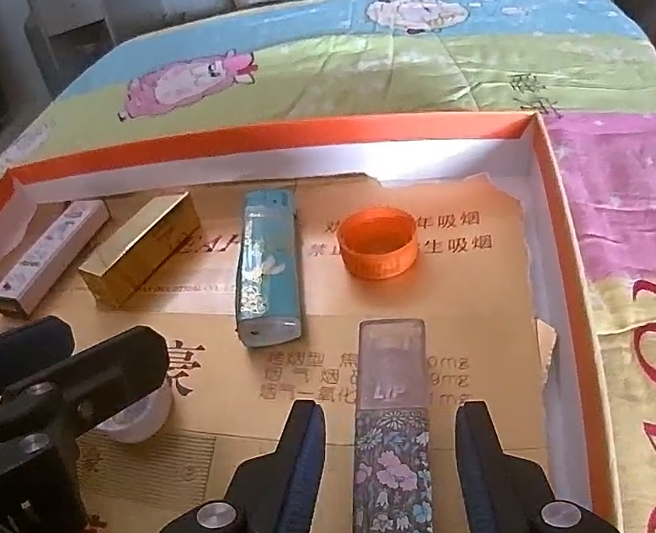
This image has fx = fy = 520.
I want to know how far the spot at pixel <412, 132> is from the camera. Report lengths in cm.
It's roughly 22.0 centimetres from the lens.

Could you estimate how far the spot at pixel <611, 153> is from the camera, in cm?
Close to 22.9 centimetres.

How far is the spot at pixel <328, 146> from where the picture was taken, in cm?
Depth: 23.3 centimetres.

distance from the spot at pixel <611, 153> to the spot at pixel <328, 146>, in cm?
Somewhere around 14.1 centimetres.

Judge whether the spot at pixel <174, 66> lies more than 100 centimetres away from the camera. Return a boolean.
False

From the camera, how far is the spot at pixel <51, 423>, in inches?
I'd say 3.9 inches.

